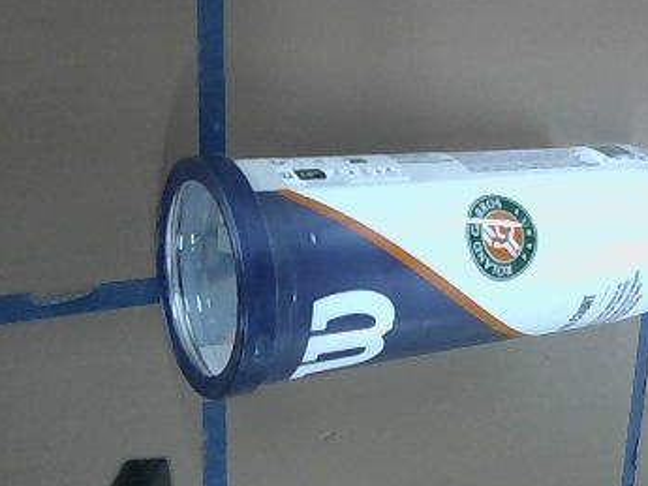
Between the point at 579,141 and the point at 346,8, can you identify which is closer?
the point at 346,8

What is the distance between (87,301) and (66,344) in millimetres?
16

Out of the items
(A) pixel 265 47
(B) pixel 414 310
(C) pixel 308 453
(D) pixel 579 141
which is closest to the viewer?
(B) pixel 414 310

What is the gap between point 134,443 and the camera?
328 millimetres

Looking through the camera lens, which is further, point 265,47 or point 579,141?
point 579,141

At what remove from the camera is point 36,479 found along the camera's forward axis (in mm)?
313

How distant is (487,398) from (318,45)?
0.185 m

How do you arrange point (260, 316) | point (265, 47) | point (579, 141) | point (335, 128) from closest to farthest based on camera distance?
point (260, 316) → point (265, 47) → point (335, 128) → point (579, 141)

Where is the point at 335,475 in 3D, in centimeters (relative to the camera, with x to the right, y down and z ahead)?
(0.5, 10.0, 37.6)

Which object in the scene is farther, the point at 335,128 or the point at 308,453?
the point at 308,453

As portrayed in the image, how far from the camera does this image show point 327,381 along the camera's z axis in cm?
36.4

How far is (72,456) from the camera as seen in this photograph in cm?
31.7

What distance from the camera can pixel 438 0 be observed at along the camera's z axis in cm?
34.9

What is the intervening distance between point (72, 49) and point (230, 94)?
0.056 meters

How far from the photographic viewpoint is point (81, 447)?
0.319m

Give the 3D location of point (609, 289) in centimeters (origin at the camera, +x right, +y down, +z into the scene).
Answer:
(10.8, 1.8, 32.6)

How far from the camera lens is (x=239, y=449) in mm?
350

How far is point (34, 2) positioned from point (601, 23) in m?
0.244

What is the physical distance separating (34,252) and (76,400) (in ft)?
0.184

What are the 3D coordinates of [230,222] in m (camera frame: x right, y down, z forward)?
(-0.027, -0.006, 0.254)

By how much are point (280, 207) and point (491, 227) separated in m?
0.076

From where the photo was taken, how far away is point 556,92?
1.274 ft

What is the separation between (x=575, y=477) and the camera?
1.483 feet
